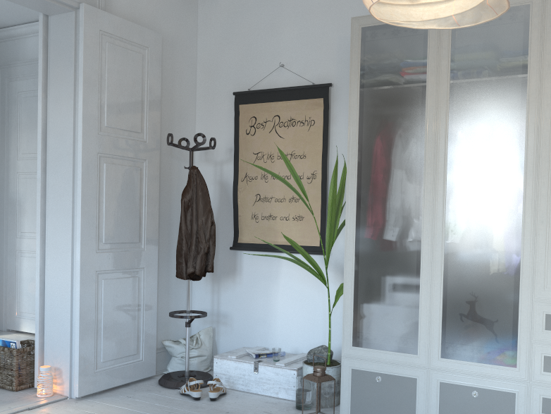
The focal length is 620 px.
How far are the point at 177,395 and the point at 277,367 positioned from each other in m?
0.65

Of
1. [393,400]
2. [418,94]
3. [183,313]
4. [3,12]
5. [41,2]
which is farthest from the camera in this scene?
[418,94]

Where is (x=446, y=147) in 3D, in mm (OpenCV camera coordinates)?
(830, -291, 3015)

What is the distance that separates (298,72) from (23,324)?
3.52m

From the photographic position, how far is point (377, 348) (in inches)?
236

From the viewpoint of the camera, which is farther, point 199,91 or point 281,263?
point 199,91

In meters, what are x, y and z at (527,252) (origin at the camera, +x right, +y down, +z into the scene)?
(1.15, 0.21, 2.79)

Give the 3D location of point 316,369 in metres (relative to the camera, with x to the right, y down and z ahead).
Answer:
(0.23, 0.91, 3.45)

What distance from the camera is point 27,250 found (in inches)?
230

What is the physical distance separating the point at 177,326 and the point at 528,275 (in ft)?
8.82

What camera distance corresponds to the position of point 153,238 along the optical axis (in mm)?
4288

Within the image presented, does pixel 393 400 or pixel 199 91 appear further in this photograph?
pixel 199 91

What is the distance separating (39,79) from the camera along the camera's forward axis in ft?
13.1

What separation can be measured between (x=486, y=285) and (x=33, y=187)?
13.6 feet

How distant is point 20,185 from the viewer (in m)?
5.92

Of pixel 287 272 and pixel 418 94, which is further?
pixel 418 94

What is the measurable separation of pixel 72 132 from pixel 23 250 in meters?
2.46

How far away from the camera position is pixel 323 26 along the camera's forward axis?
4239 millimetres

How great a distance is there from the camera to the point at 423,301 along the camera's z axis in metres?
3.04

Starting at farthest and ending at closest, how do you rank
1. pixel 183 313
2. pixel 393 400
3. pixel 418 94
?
1. pixel 418 94
2. pixel 183 313
3. pixel 393 400

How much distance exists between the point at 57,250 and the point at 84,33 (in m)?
1.30

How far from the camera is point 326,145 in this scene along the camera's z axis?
4.16 meters

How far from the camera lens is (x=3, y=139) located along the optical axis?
6.04 metres
